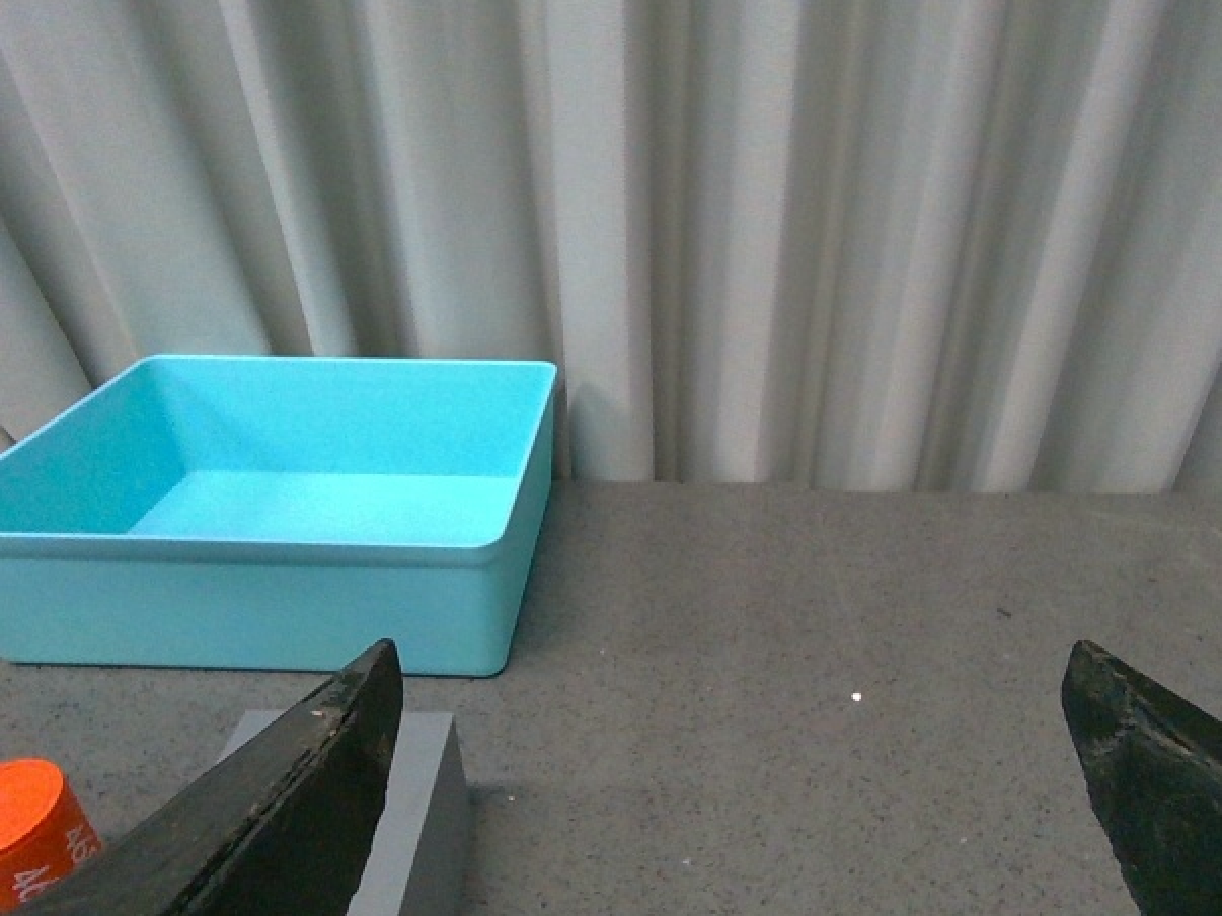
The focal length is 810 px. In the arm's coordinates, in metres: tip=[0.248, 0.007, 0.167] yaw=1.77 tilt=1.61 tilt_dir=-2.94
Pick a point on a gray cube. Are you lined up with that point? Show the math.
Gray cube: pixel (394, 844)
Going straight down, the gripper lands: below the picture
Error right in the picture ≈ -0.103 m
Error up in the picture ≈ 0.115 m
Picture right, in the arm's axes = (cos(yaw), sin(yaw)) = (cos(1.77), sin(1.77)) = (-0.198, 0.980)
Picture up, in the arm's axes = (-sin(yaw), cos(yaw)) = (-0.980, -0.198)
Move = error right · picture right + error up · picture up = -0.103 · (-0.198, 0.980) + 0.115 · (-0.980, -0.198) = (-0.092, -0.124) m
Target = tip + move = (0.248, 0.007) + (-0.092, -0.124) = (0.156, -0.117) m
Length of the move = √((-0.092)² + (-0.124)²) = 0.154 m
Lined up (within 0.02 m)? 0.154 ≥ 0.02, so no
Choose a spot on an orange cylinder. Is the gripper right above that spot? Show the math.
Orange cylinder: pixel (39, 827)
Going straight down, the gripper lands: below the picture
Error right in the picture ≈ -0.233 m
Error up in the picture ≈ 0.119 m
Picture right, in the arm's axes = (cos(yaw), sin(yaw)) = (cos(1.77), sin(1.77)) = (-0.198, 0.980)
Picture up, in the arm's axes = (-sin(yaw), cos(yaw)) = (-0.980, -0.198)
Move = error right · picture right + error up · picture up = -0.233 · (-0.198, 0.980) + 0.119 · (-0.980, -0.198) = (-0.070, -0.252) m
Target = tip + move = (0.248, 0.007) + (-0.070, -0.252) = (0.178, -0.245) m
Length of the move = √((-0.070)² + (-0.252)²) = 0.262 m
Lined up (within 0.02 m)? 0.262 ≥ 0.02, so no
